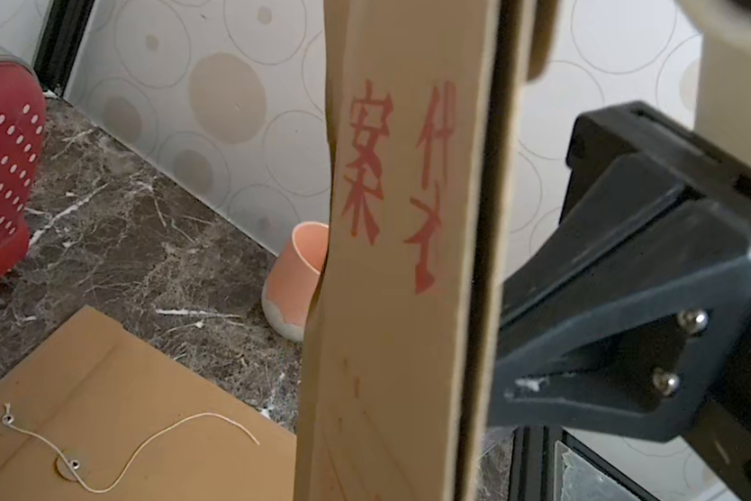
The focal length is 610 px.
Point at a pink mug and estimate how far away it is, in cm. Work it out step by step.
Position in the image: (290, 285)
Edges: (277, 332), (309, 222)
Apparent span = √((309 − 277)² + (332 − 222)²) = 115 px
Physical span ≈ 11.3 cm
Depth = focal length × physical span ÷ apparent span = 610 × 11.3 ÷ 115 = 59.9 cm
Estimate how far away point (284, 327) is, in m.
0.633
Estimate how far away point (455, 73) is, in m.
0.073
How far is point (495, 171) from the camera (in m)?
0.070
